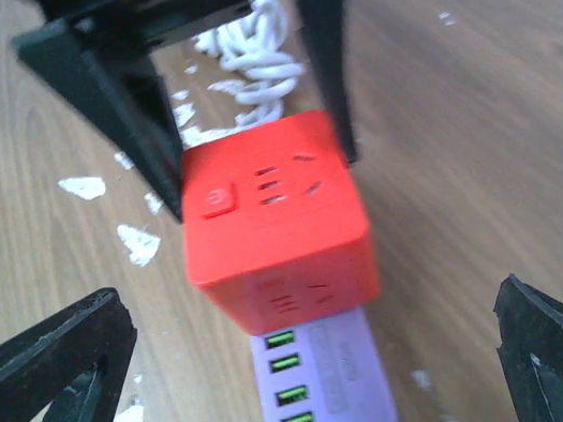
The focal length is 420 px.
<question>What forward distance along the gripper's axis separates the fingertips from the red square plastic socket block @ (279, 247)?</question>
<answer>3.5 centimeters.</answer>
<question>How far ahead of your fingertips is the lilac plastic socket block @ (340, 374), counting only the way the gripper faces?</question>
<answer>4.0 centimeters.</answer>
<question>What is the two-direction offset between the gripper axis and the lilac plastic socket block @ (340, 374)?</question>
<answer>Right 1.0 centimeters; down 7.4 centimeters.</answer>
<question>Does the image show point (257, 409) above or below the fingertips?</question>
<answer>Below.</answer>
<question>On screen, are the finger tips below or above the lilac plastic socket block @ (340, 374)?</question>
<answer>Above.</answer>
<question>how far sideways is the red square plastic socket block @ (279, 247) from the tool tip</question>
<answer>Left 1.1 centimeters.</answer>
